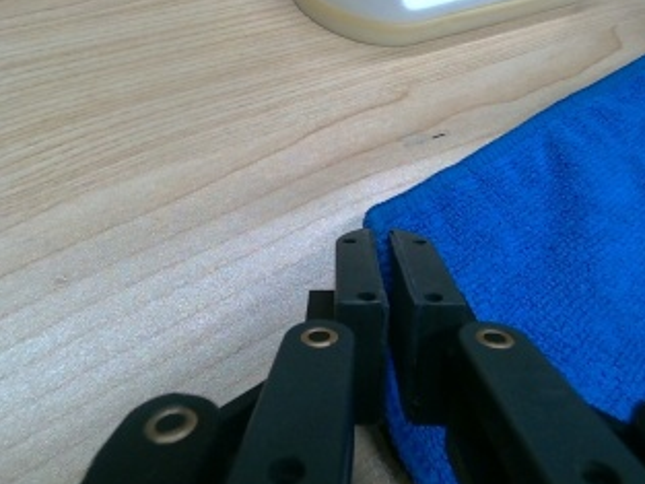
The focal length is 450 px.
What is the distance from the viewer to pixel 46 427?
0.089 metres

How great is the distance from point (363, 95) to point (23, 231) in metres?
0.109

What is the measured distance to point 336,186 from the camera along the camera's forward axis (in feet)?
0.437

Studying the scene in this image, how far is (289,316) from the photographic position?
4.33 inches

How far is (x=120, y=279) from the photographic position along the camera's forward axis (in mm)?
107

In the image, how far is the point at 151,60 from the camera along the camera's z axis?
0.476 ft

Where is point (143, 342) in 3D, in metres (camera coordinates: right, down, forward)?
(-0.040, 0.023, 0.101)

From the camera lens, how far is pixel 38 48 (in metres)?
0.139

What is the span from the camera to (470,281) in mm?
111

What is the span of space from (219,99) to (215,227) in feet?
0.155

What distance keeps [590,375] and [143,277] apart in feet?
0.352

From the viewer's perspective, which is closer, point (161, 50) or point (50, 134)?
point (50, 134)

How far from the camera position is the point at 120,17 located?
15.3 centimetres

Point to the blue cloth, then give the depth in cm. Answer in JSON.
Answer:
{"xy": [598, 233], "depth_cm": 14.3}

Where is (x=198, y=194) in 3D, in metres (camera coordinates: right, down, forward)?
(-0.034, -0.013, 0.123)

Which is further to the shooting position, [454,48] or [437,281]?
[454,48]

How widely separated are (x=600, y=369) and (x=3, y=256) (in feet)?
0.464
